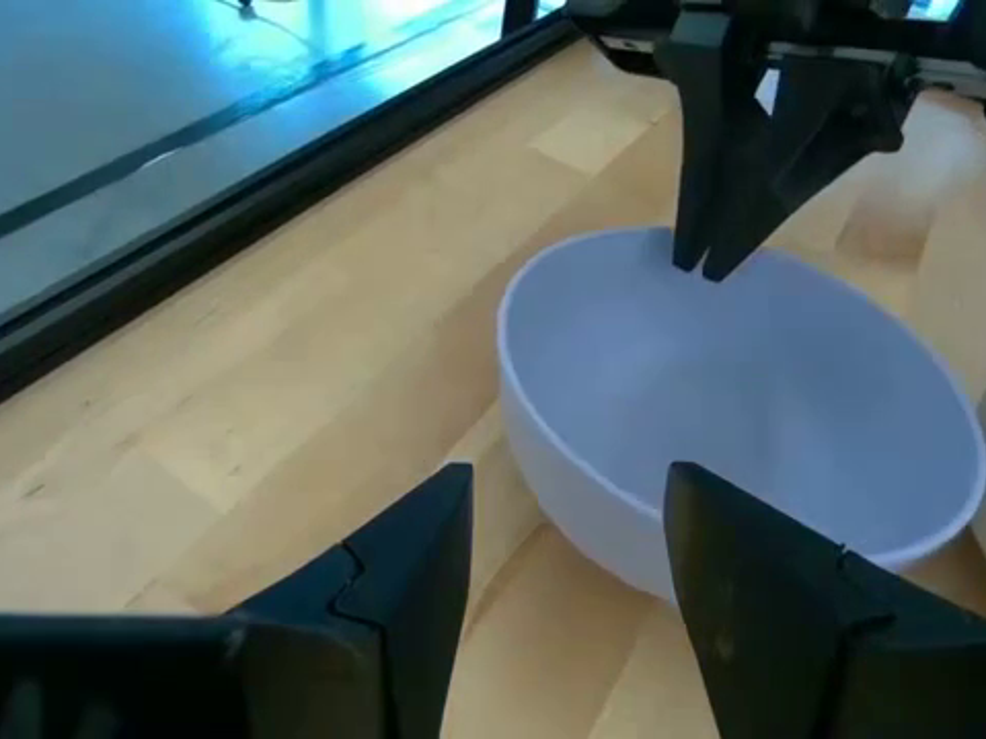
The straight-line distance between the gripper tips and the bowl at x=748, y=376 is 19 cm.
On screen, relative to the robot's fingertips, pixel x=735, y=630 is lower.
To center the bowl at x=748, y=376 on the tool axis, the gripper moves 9 cm to the right and 4 cm down.
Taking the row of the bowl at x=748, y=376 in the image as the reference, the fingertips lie below it.
